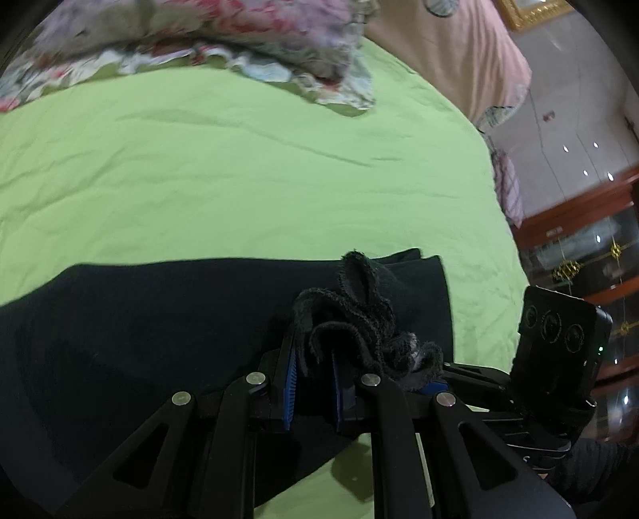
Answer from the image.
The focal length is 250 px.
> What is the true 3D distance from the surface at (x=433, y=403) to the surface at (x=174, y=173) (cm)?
17.7
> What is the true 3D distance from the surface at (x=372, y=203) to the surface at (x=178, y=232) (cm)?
18.1
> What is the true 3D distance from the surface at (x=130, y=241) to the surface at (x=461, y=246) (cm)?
38.4
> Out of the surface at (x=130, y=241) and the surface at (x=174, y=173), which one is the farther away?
surface at (x=174, y=173)
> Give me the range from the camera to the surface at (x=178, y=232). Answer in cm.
12.7
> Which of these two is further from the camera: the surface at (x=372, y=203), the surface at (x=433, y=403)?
surface at (x=372, y=203)
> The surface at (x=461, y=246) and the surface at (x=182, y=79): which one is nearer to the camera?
surface at (x=182, y=79)
